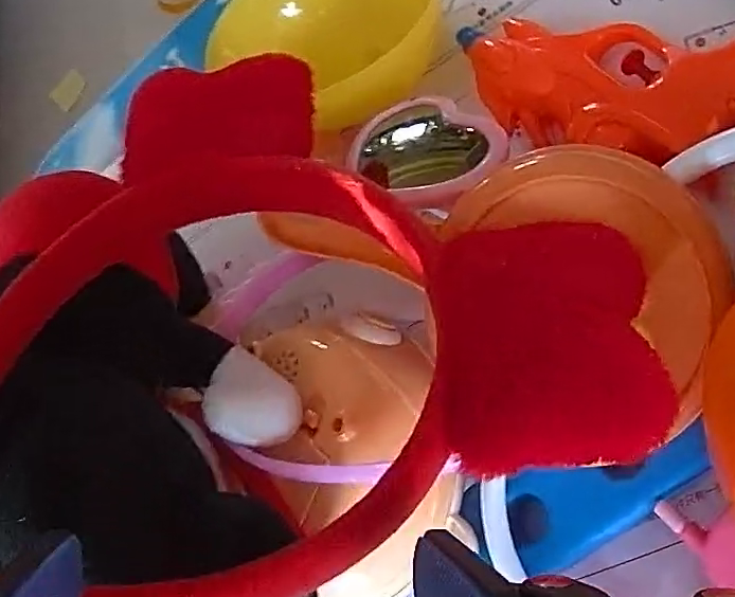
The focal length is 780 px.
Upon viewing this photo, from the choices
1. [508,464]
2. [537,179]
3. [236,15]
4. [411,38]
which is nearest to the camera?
[508,464]

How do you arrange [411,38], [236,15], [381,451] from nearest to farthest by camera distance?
[381,451]
[411,38]
[236,15]

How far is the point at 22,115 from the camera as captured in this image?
4.873ft

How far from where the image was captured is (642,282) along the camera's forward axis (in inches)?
7.13

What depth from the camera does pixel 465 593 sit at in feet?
0.355

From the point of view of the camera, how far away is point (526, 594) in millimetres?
97

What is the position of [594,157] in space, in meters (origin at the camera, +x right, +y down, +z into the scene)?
(0.061, -0.038, 0.202)

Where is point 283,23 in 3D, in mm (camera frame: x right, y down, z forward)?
(-33, -118, 323)

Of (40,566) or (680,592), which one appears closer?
(40,566)

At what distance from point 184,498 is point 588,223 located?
12.2 cm

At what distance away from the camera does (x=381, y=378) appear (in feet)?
0.776

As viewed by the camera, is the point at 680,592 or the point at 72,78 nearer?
the point at 680,592

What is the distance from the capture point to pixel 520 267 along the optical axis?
178mm

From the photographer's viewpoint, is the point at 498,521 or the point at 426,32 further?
the point at 426,32

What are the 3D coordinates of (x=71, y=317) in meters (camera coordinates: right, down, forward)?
(-0.087, 0.005, 0.222)

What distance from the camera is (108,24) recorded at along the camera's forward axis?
1383mm

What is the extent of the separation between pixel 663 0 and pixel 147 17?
1.218 meters

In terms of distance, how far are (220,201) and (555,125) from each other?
11.7 centimetres

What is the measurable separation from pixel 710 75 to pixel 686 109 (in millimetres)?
14

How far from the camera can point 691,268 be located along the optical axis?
19.0 centimetres

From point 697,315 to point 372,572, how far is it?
0.128 m

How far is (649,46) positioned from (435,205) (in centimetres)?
10.0

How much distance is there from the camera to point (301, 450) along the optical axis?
0.782 feet
